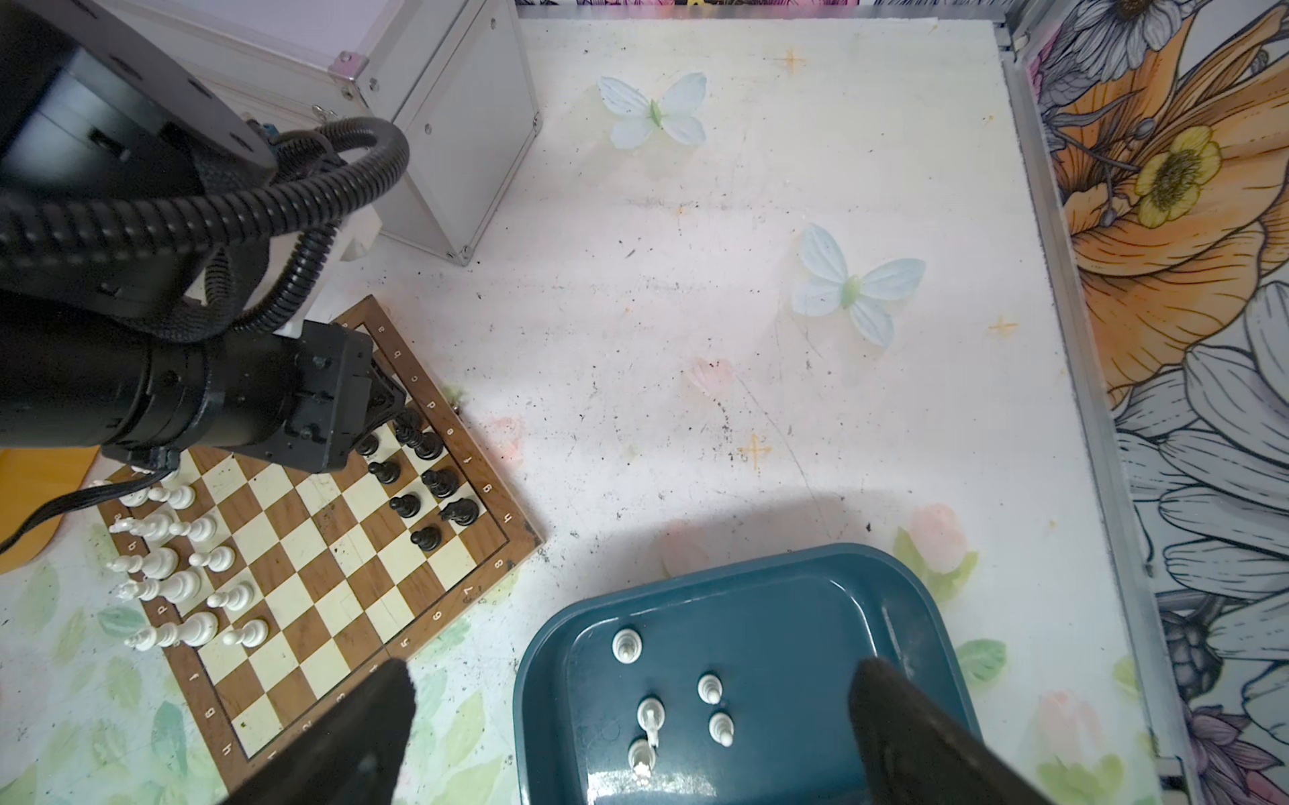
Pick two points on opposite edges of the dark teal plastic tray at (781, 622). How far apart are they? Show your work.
Actual span ≈ 24.4 cm
Edge pixels: (516, 737), (953, 654)
Span in pixels = sqrt((953 - 516)^2 + (737 - 654)^2) = 445 px
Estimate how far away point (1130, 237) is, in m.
0.388
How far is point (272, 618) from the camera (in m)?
0.309
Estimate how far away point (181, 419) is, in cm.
16.2
